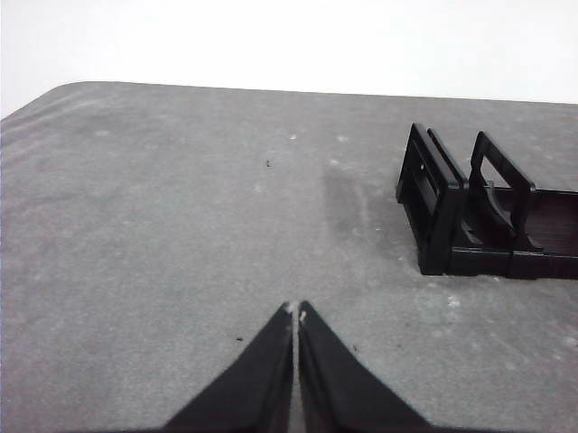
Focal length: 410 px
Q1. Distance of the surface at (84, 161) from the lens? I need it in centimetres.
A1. ~45.1 cm

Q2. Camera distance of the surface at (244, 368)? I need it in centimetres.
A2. ~8.5 cm

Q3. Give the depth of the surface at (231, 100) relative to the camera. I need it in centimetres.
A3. ~64.8 cm

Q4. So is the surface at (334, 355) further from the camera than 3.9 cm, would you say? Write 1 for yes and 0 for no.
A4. 1

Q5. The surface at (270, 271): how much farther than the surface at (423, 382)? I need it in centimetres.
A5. ~7.4 cm

